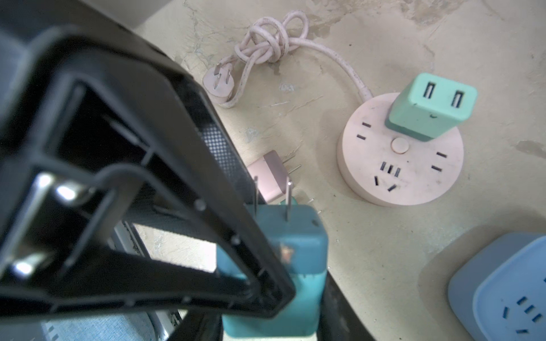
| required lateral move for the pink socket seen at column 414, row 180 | Right. |
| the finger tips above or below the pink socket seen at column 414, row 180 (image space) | Below. |
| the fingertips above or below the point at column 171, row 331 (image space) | Above. |
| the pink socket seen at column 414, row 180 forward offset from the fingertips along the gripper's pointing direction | 8.2 centimeters. |
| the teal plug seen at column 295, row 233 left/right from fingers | Right 1.0 centimeters. |
